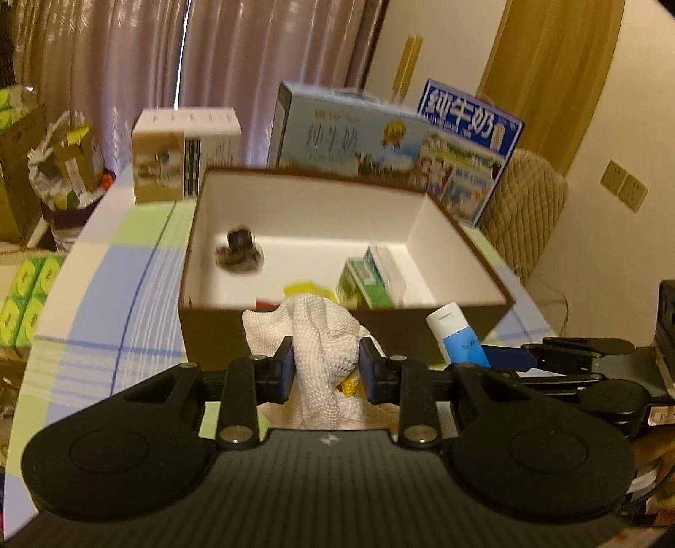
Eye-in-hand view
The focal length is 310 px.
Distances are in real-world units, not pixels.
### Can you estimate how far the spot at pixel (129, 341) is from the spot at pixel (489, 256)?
0.655 meters

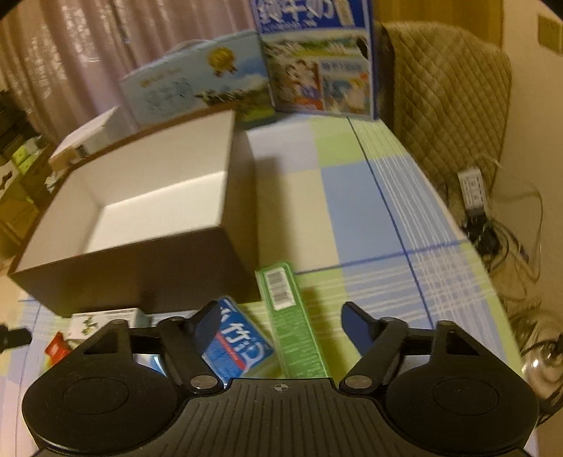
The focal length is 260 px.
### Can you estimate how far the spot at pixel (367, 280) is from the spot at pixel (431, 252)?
0.086 meters

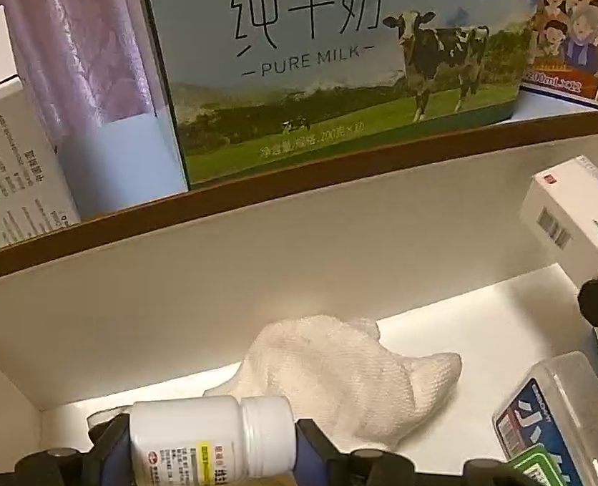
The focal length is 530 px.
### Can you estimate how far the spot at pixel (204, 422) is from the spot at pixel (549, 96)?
0.443 meters

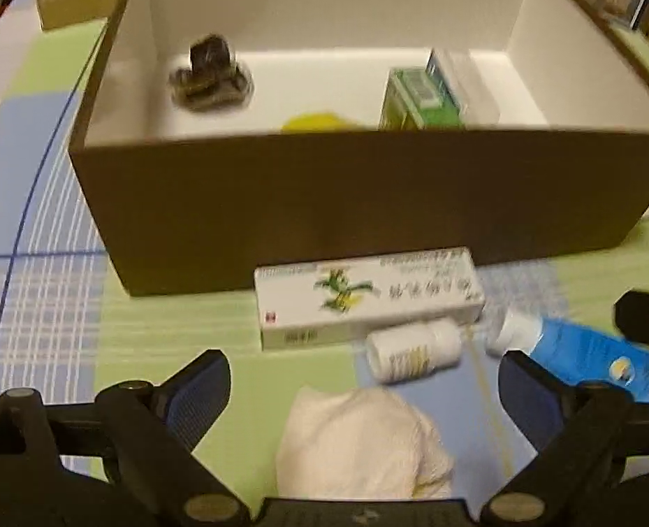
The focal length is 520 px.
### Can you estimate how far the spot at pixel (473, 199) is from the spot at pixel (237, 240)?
0.125 meters

